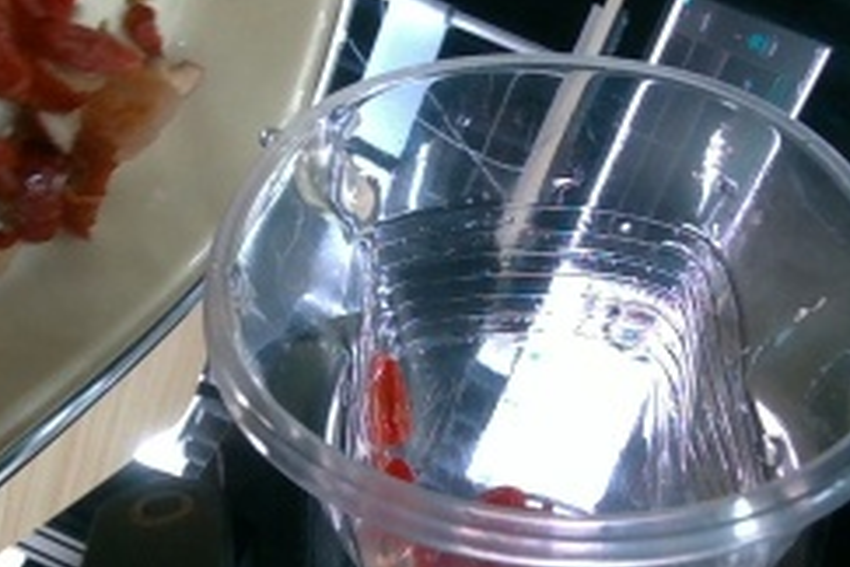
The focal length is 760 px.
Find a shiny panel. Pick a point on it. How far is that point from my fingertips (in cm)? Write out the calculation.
Where the fingertips would meet: at (513, 386), depth ≈ 11.2 cm
Shiny panel: at (746, 47), depth ≈ 168.4 cm
Forward = object depth - fingertip depth = 168.4 - 11.2 = 157.2 cm
Right of the fingertips ≈ 64.3 cm
Down from the fingertips ≈ -66.3 cm
Distance = √(forward² + right² + down²) = √(157.2² + 64.3² + (-66.3)²) = 182.3 cm
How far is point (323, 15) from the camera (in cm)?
13.4
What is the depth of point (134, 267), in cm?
12.2
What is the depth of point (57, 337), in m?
0.110
